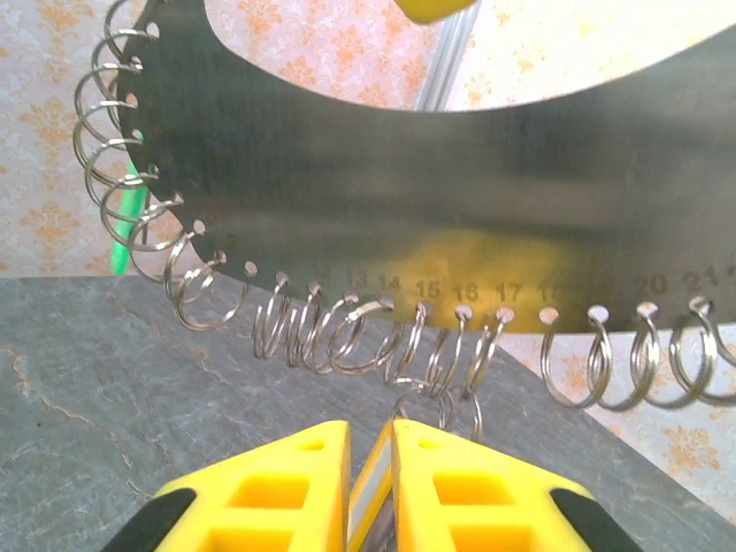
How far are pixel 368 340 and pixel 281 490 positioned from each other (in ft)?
1.71

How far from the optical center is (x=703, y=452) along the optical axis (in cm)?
50.5

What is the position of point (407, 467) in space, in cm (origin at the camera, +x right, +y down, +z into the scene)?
(0.6, 3.1, 7.1)

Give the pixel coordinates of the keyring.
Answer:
[464,313]

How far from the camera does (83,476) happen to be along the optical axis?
31.3 cm

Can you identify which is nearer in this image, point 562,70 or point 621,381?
point 621,381

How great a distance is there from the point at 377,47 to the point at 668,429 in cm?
66.1

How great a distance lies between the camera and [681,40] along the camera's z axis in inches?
20.48

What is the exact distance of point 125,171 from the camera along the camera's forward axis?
576mm

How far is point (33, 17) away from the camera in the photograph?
0.46 meters

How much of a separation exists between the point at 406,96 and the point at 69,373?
25.13 inches

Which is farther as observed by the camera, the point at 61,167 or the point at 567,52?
the point at 567,52

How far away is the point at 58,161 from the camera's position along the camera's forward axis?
52.7 centimetres

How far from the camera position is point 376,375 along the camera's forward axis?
1.734 feet

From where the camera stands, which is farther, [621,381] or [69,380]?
[621,381]

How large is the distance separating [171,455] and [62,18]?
0.46 meters

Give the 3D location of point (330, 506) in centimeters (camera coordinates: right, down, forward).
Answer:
(-0.6, 3.2, 6.1)

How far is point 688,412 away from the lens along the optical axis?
0.52 m
